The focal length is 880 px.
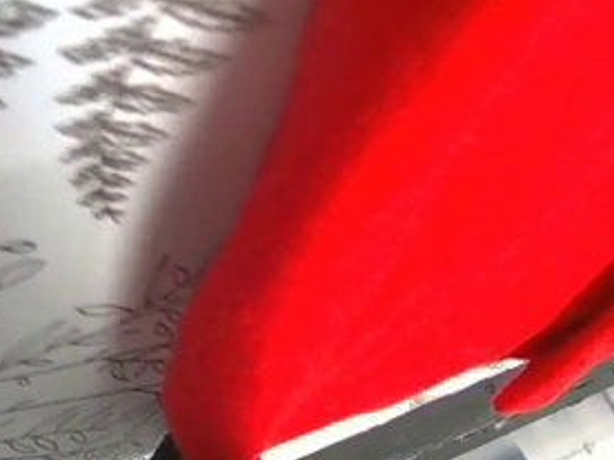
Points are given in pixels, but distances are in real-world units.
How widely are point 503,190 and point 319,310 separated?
0.027 m

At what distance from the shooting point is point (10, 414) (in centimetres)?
10.4

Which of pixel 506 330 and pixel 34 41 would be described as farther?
pixel 506 330

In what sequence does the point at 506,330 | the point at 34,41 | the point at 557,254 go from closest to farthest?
the point at 34,41 → the point at 557,254 → the point at 506,330

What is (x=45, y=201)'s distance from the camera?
0.071 meters

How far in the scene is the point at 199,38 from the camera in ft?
0.212

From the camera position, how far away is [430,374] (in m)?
0.168

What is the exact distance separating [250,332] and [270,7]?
0.040m

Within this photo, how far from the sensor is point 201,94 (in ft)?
0.230

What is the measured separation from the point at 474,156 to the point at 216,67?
33mm

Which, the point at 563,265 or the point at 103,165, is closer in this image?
the point at 103,165

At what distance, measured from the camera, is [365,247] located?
8.8cm

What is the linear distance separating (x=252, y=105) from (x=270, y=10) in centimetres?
1.1

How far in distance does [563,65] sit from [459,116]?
0.045ft

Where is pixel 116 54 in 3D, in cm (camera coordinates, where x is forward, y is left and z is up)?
(6.2, 1.3, 1.2)

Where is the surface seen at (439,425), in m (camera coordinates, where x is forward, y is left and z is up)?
(0.270, -0.041, -0.061)

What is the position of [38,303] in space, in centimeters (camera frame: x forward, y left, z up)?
(8.5, 2.7, -0.7)

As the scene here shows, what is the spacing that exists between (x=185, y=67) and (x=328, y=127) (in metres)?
0.015

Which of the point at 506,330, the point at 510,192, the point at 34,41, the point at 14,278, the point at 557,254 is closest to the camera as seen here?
the point at 34,41

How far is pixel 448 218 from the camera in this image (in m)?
0.104

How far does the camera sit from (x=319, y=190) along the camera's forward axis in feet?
0.263

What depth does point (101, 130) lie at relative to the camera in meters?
0.067

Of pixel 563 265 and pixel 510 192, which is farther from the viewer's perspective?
pixel 563 265
